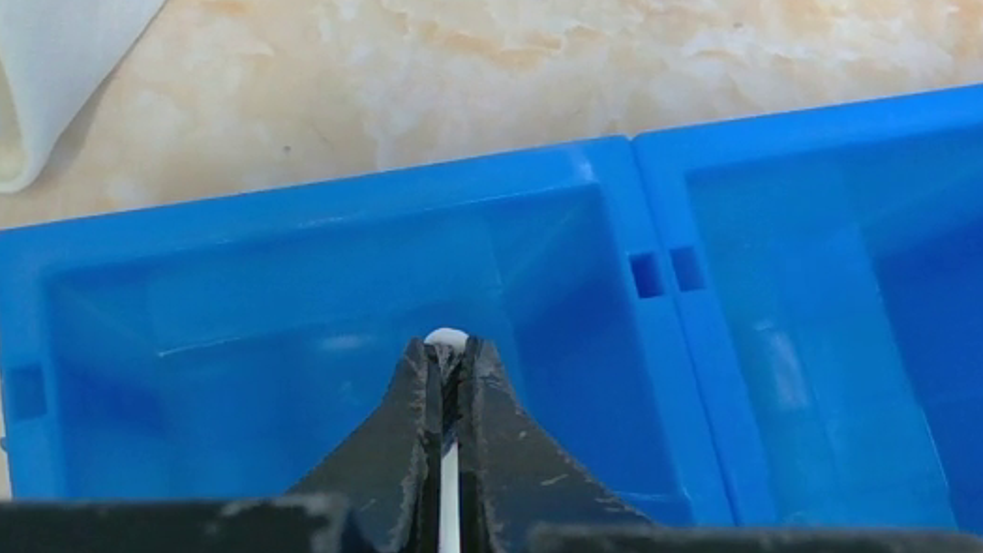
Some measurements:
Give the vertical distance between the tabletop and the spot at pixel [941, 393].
It's 1.7 cm up.
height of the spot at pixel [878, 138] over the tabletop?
Its height is 11.0 cm.
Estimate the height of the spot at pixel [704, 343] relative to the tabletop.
It's 11.1 cm up.
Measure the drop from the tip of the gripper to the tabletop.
The tips are 14.4 cm up.
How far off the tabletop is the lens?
The camera is at 29.2 cm.
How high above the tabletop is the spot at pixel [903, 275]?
Its height is 1.9 cm.
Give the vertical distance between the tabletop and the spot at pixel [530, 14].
It's 0.0 cm up.
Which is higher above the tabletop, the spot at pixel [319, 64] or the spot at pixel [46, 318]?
It's the spot at pixel [46, 318].
